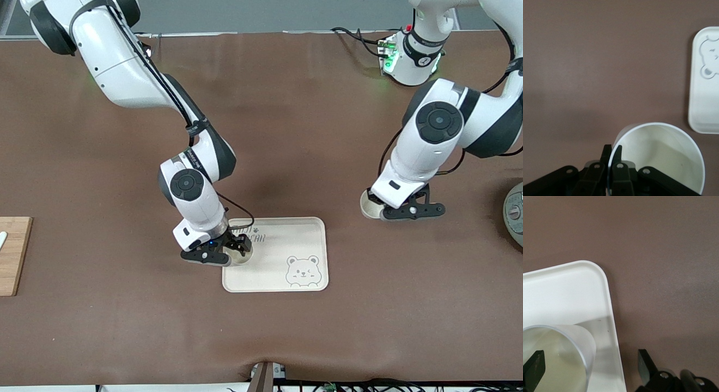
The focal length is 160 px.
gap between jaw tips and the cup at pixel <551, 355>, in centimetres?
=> It's 6.3 cm.
